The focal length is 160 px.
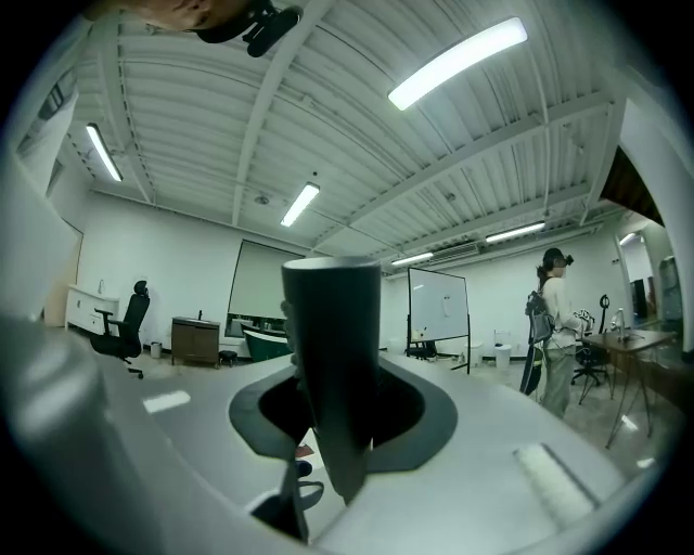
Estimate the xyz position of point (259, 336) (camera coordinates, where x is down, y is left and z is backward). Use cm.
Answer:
(114.1, 153.7, -257.2)

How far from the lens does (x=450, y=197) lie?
2.217m

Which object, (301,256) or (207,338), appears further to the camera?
(301,256)

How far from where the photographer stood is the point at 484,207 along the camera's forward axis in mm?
2288

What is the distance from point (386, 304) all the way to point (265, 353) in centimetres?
410.5

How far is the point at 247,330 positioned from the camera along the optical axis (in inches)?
123.14

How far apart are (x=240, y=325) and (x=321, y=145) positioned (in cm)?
357.8

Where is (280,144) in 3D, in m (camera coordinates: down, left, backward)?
(-1.477, 0.782, -1.556)

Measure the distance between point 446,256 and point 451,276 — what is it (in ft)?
6.549

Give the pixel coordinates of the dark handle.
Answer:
[331, 370]

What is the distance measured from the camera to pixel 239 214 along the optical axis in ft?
9.562

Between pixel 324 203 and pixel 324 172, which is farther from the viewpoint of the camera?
pixel 324 203

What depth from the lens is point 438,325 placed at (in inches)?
73.98

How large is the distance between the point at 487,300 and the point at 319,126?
4.838m

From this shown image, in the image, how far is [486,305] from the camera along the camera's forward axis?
3.359 m

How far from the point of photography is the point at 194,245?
2656 mm

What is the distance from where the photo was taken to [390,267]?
214.96 inches

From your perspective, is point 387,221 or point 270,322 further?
point 270,322
